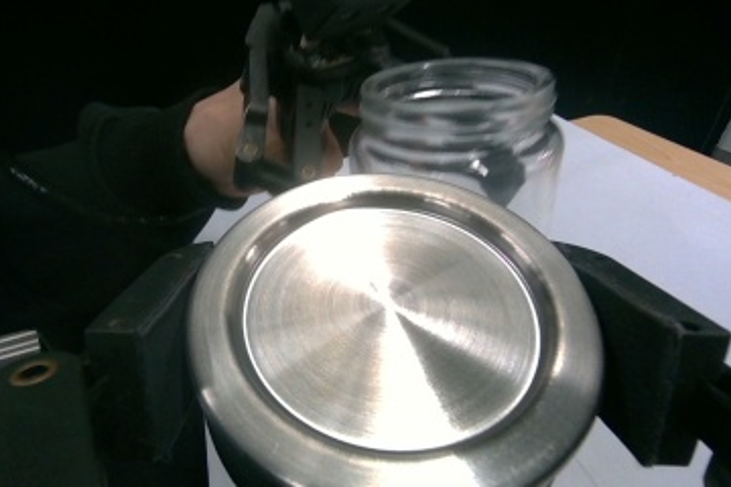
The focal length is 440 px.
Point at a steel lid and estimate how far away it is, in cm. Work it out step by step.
Location: (386, 329)
Edges: (187, 330), (597, 330)
Apparent size = 597 − 187 = 410 px
Actual size ≈ 6.7 cm
Depth = focal length × actual size / apparent size = 440 × 6.7 / 410 = 7.2 cm
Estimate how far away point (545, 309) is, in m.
0.076
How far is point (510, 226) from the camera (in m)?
0.087
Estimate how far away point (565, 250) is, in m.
0.090
